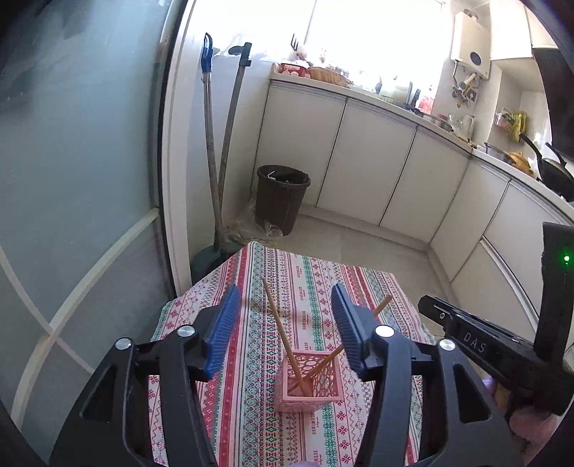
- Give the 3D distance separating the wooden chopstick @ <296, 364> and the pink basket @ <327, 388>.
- About 6.3 centimeters
